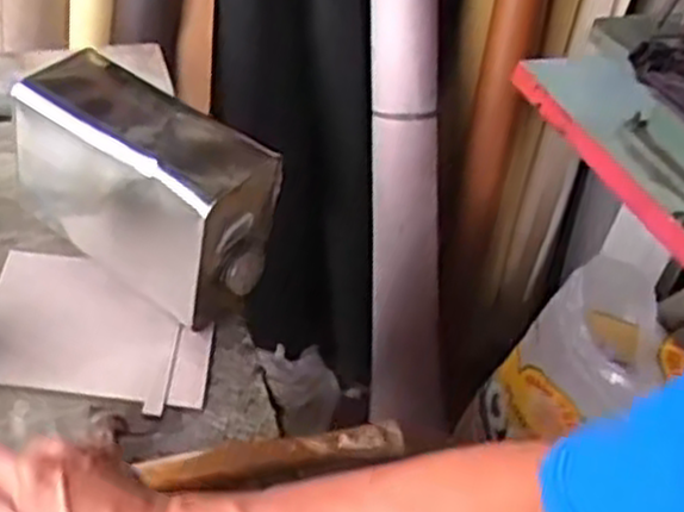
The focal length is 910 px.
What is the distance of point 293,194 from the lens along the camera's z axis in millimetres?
1959

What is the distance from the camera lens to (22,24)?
61.82 inches

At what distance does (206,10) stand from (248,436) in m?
1.024

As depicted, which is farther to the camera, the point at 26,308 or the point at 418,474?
the point at 26,308

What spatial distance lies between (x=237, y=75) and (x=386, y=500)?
1.347m

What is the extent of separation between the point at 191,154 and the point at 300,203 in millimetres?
1214

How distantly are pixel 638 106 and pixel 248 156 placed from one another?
66.8 centimetres

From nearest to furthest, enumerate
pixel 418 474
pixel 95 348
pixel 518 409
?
pixel 418 474 → pixel 95 348 → pixel 518 409

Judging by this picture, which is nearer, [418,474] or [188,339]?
[418,474]

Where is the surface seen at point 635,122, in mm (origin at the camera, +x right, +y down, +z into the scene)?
(382, -182, 1269)

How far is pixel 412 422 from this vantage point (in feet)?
5.744

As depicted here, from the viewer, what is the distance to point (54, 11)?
5.089ft

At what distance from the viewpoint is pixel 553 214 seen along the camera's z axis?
5.918 ft

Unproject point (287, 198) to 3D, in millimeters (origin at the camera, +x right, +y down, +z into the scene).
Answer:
(-119, -125, 1943)

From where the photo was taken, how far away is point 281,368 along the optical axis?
1823 millimetres

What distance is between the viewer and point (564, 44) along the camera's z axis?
196.0 cm

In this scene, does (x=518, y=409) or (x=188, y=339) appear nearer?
(x=188, y=339)

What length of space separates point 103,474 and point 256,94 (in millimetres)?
1315

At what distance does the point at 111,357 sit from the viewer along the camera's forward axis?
79.3 centimetres

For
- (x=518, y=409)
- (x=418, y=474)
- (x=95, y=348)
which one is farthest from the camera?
(x=518, y=409)

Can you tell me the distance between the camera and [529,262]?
6.253 ft

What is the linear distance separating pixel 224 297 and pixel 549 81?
2.345ft

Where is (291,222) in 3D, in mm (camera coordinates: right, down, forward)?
(-115, -76, 2001)
